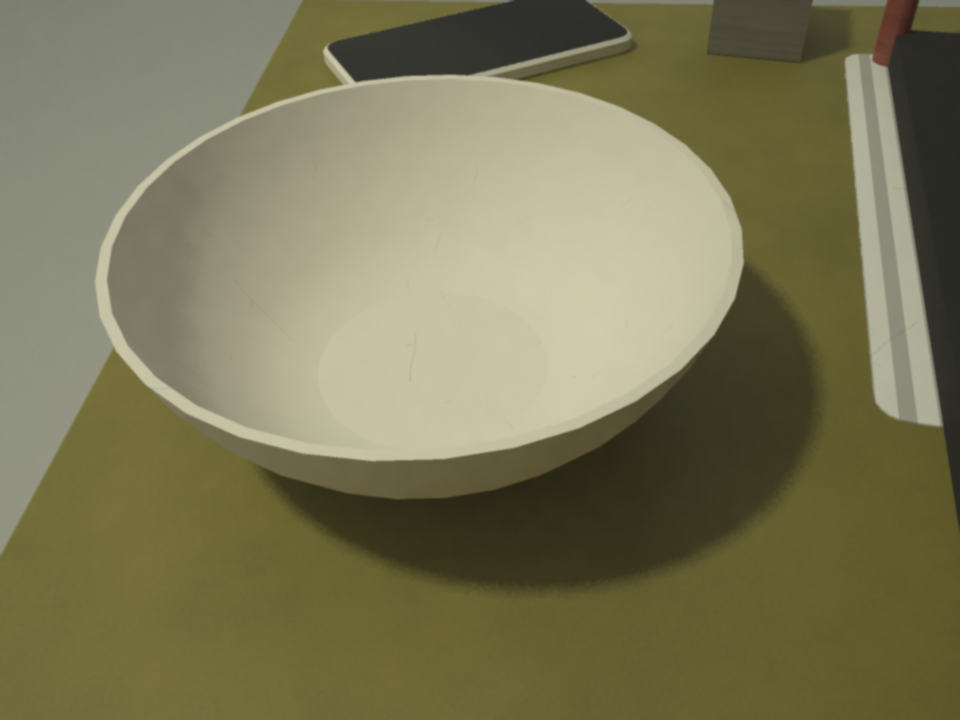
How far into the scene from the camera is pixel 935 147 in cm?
37.2

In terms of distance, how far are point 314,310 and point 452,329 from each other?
0.05 meters

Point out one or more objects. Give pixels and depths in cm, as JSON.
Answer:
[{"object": "bowl", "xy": [420, 281], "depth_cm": 33.8}]

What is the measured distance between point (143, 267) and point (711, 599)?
0.598 feet

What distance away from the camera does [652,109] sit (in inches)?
17.04

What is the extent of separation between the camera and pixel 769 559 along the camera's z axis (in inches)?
10.07

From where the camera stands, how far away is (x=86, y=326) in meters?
1.54

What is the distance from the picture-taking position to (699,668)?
0.766 feet

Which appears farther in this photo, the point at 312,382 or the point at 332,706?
the point at 312,382

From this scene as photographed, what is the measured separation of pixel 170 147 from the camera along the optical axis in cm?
194.1

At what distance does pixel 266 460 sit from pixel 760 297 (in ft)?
0.62

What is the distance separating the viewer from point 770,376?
0.31m

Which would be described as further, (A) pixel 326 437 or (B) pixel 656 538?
(A) pixel 326 437

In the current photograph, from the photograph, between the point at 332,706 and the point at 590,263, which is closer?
the point at 332,706

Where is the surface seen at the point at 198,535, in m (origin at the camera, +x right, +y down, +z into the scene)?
(-0.078, 0.048, 0.267)

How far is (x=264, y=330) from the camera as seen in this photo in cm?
31.1

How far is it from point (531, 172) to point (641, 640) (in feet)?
0.55

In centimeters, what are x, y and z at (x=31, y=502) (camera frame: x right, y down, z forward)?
(-12.8, 4.1, 27.7)
